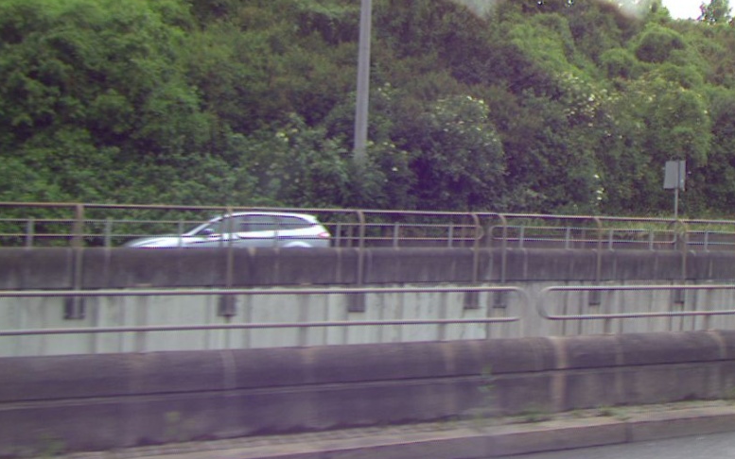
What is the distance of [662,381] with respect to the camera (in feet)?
27.0

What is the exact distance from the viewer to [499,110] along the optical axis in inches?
1162

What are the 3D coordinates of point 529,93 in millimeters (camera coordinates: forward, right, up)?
(30616, 5375, 4305)

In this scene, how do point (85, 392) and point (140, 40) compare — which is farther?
point (140, 40)

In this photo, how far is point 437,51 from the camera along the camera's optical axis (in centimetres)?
3241

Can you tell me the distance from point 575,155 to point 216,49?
1167 cm

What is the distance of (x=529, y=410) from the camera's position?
735 centimetres

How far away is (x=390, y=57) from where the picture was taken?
3019 cm

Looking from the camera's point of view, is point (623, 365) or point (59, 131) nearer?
point (623, 365)

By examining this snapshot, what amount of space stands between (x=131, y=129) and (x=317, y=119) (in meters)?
5.09

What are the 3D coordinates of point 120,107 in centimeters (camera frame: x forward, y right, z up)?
(2438, -634, 303)

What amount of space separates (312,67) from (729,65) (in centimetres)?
2610

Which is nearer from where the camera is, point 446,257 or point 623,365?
point 623,365

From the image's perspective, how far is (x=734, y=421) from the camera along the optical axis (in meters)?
7.75

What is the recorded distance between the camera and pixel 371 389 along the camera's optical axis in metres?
7.03

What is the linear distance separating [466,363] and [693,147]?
1110 inches

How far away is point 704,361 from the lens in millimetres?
8417

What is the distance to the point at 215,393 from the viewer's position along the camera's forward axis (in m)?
6.47

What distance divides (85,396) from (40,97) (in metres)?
18.5

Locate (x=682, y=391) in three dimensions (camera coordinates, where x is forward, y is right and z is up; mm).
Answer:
(8254, 2843, -1410)

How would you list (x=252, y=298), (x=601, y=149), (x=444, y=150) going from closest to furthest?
(x=252, y=298) → (x=444, y=150) → (x=601, y=149)

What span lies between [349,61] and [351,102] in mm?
4109

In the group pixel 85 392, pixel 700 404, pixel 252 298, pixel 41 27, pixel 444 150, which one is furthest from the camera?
pixel 444 150
